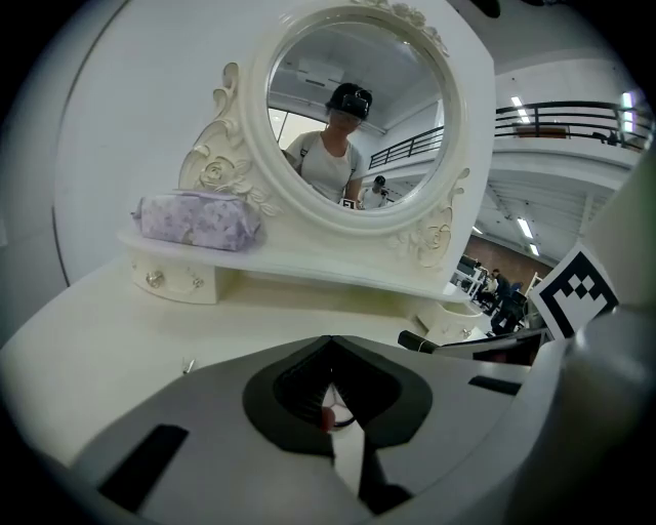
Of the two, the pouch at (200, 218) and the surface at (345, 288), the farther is the surface at (345, 288).
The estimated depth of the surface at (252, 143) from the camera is 206 millimeters.
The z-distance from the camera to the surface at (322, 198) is 273 millimeters.
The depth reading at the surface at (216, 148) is 200 millimeters.
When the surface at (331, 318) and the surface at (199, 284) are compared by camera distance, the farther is the surface at (331, 318).
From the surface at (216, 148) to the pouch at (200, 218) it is 161 millimeters.
